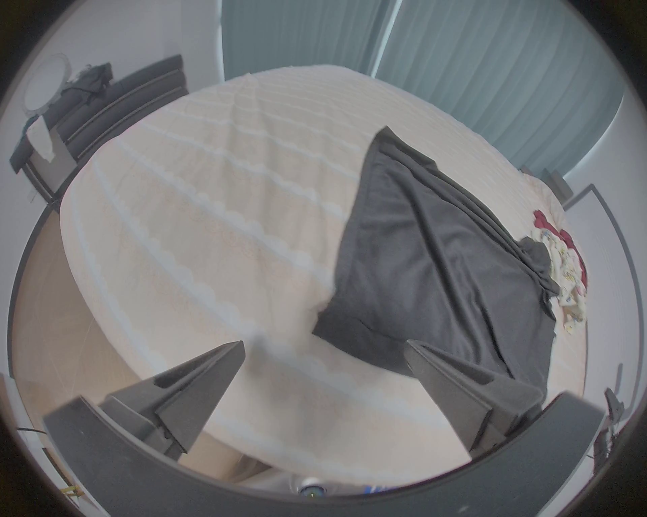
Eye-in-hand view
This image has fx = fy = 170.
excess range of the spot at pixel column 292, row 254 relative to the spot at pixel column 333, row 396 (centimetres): 5
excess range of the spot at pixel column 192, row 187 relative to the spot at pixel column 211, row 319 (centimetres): 5
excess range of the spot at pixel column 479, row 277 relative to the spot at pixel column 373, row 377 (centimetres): 6
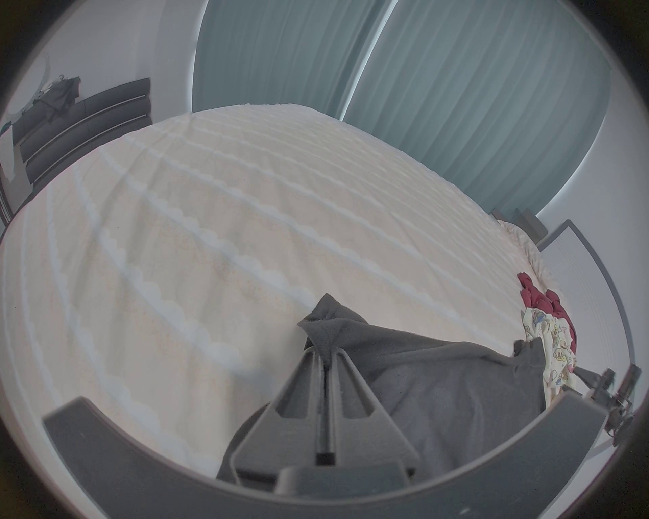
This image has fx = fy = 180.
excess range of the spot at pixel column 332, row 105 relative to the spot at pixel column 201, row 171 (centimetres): 78
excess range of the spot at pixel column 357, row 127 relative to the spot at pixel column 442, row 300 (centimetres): 85
